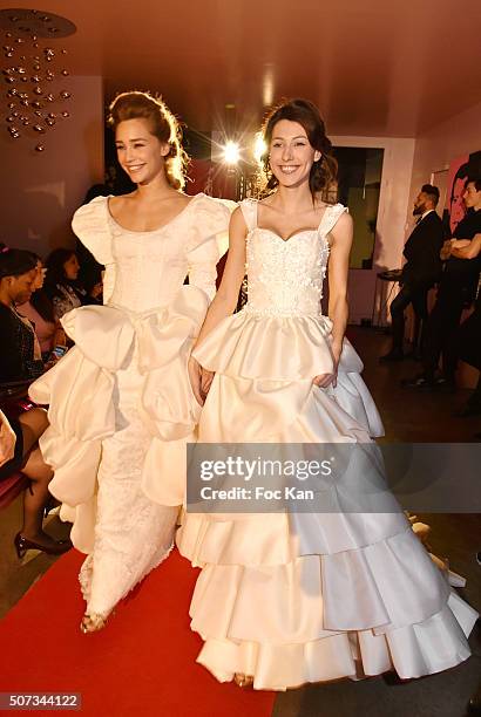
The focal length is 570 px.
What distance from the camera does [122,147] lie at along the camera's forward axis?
2.22 metres

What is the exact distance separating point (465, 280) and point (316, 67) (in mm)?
2702

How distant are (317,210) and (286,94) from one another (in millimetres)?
5800

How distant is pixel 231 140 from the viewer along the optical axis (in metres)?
10.3

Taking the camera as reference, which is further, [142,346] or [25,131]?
[25,131]

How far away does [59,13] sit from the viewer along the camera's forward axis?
451 centimetres

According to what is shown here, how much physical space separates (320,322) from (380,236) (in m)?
9.33

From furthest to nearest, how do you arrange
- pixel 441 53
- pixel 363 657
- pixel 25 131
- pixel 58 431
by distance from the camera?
pixel 25 131 > pixel 441 53 > pixel 58 431 > pixel 363 657

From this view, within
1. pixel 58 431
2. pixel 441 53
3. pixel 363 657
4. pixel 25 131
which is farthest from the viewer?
pixel 25 131

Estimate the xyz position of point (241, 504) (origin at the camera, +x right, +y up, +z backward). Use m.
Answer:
(0.00, -0.49, -1.91)

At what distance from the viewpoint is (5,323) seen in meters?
3.19

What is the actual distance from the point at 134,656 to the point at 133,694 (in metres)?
0.18

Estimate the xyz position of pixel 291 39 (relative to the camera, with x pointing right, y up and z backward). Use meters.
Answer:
(0.45, 2.81, -5.04)

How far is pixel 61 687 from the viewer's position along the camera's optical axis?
2012mm

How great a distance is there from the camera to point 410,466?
4336mm

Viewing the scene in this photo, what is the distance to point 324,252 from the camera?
2.16 metres

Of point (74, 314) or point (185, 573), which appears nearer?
point (74, 314)

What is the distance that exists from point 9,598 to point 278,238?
1.98m

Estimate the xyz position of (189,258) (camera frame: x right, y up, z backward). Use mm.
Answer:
(-204, 401, -2293)

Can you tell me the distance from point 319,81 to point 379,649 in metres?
6.18

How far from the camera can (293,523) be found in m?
1.86

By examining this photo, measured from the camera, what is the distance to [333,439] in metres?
1.94
